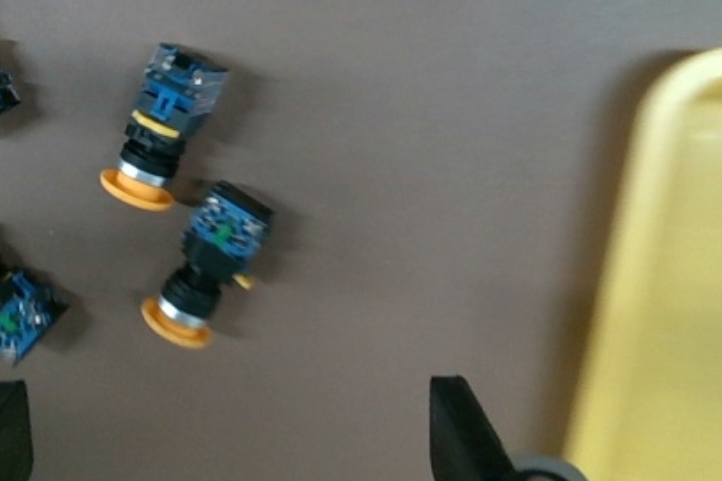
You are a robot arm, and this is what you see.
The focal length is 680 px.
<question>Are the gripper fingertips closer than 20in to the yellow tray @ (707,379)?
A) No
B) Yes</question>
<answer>B</answer>
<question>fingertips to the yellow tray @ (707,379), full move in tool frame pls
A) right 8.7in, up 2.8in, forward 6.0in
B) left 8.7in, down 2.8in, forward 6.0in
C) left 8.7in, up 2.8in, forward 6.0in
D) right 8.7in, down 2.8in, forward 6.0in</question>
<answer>D</answer>
